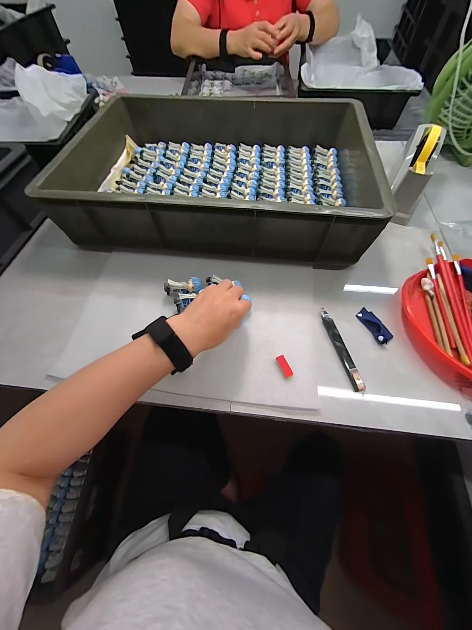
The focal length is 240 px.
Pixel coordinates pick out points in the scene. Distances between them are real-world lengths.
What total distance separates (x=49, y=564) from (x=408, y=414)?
1.009m

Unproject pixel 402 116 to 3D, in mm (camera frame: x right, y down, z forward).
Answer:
(564, -670, 798)

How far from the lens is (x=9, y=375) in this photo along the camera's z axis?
1.166ft

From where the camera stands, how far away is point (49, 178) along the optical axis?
42.2 cm

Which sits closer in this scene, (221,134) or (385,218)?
(385,218)

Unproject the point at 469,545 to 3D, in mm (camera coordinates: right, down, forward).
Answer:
(367, 362, 372)

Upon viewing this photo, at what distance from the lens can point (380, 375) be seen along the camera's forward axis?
1.186 feet

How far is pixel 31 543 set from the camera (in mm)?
176

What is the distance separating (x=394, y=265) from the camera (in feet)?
1.511

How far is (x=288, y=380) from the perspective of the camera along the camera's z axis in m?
0.347

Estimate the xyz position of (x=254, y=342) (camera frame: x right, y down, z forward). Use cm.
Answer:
(3.1, 4.4, 38.2)

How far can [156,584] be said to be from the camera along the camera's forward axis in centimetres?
18.6

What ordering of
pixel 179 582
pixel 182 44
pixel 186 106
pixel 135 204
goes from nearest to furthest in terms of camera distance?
pixel 179 582 → pixel 135 204 → pixel 186 106 → pixel 182 44

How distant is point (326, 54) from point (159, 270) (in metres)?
1.063

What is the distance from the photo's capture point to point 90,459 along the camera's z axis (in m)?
0.774

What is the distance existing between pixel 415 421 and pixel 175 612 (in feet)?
1.084

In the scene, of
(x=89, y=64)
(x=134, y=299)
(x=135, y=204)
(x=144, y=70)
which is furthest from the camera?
(x=144, y=70)

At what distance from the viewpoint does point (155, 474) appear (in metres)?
0.628

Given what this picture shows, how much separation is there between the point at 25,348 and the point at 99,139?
18.51 inches

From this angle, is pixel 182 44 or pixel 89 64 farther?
pixel 89 64

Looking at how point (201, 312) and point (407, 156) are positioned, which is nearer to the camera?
point (201, 312)

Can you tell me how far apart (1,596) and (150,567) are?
0.325ft

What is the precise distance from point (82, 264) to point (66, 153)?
210mm
